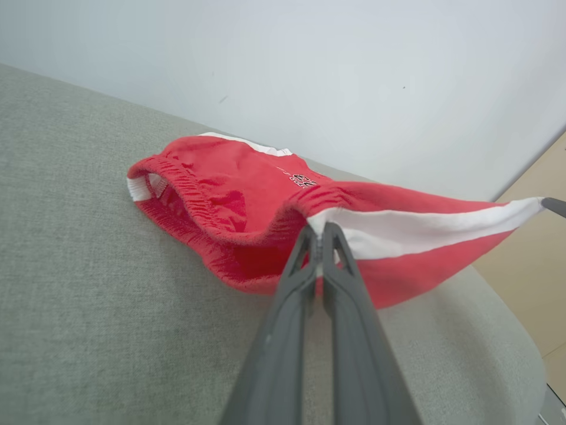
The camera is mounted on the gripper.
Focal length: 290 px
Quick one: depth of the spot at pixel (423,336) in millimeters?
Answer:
roughly 279 millimeters
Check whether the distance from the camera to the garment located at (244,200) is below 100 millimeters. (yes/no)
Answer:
no
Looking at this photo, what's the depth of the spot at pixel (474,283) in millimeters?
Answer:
roughly 462 millimeters
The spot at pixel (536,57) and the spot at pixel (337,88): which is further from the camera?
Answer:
the spot at pixel (536,57)
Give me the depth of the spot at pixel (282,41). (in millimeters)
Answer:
roughly 534 millimeters
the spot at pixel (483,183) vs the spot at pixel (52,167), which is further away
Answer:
the spot at pixel (483,183)
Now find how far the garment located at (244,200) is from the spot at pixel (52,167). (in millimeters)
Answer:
roughly 136 millimeters
